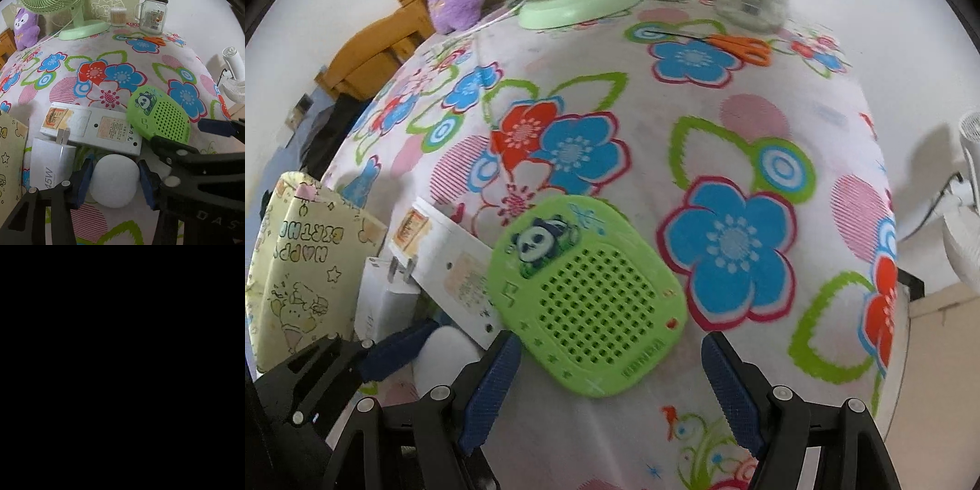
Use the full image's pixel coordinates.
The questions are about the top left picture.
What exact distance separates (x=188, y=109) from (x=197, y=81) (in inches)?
3.54

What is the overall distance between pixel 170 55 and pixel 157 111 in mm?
198

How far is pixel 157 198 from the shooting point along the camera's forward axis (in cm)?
5.9

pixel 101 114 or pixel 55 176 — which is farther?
pixel 101 114

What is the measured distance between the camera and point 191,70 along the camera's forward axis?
212mm

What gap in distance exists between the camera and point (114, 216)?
0.097 metres

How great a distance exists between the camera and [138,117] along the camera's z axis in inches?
4.41

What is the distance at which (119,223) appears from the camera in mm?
93

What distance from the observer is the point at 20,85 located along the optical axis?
17.4cm

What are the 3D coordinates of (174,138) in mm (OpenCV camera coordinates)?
(59, 17, 120)

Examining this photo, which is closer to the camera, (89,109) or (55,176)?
(55,176)

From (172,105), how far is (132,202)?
0.124 metres

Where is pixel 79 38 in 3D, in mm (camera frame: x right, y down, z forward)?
(-117, -251, 257)

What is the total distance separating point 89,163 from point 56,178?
0.117 ft

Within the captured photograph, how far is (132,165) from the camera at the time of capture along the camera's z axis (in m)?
0.103

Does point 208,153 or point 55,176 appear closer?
point 55,176

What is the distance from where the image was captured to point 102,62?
0.649 ft
